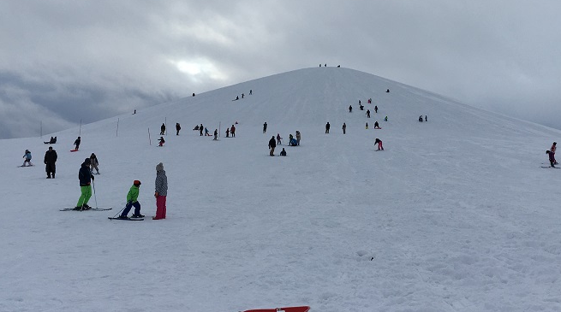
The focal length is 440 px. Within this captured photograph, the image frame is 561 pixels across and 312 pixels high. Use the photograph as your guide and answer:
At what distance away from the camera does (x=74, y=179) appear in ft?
69.9

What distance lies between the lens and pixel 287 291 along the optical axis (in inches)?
299

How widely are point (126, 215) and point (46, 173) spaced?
11215mm

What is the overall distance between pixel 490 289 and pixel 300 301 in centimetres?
332

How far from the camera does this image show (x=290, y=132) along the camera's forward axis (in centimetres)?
4305

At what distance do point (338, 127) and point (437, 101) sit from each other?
1043 inches

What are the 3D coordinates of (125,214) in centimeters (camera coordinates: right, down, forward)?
(-452, 171, 1340)

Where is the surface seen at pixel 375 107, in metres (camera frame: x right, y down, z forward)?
(12.22, -6.28, 55.77)

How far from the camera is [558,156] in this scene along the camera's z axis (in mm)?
26298

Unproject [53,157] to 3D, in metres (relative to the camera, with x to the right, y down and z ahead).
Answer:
(-10.47, 0.08, 21.50)

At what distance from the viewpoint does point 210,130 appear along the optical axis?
51.3 m

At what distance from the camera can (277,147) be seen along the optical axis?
106ft

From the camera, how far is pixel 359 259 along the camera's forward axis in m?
9.20

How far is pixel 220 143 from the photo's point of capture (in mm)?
35879

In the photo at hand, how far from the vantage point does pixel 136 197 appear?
13.5m
